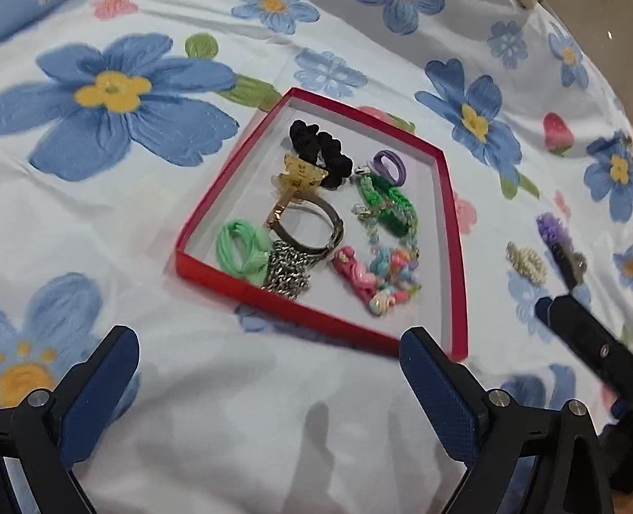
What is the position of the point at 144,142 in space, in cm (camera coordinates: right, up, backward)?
(-14.7, 10.0, -24.0)

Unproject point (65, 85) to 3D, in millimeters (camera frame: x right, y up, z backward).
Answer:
(-263, 185, -232)

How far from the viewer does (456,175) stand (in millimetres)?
416

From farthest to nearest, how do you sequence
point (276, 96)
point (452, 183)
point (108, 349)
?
point (452, 183)
point (276, 96)
point (108, 349)

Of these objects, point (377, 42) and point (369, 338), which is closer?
point (369, 338)

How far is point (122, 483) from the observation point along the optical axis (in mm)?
94

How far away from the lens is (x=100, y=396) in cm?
7.1

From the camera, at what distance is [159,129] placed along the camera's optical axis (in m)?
0.256

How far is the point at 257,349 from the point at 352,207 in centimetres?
18.5

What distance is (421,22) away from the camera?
0.456 m

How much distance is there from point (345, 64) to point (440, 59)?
215mm

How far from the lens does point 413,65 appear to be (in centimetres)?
51.1

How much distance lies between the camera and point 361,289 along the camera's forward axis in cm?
24.1

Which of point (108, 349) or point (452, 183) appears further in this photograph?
point (452, 183)

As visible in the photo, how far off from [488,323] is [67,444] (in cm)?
32.6

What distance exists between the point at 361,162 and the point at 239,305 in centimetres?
22.7

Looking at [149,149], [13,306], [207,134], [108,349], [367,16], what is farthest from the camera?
[367,16]

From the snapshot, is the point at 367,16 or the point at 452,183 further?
the point at 367,16

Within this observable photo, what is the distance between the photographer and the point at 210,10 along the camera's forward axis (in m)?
0.380

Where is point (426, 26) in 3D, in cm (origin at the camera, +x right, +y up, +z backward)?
(22.1, 41.4, -46.2)

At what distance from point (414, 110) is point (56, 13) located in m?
0.596

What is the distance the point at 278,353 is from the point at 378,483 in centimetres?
9.3

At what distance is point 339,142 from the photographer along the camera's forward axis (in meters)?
0.333
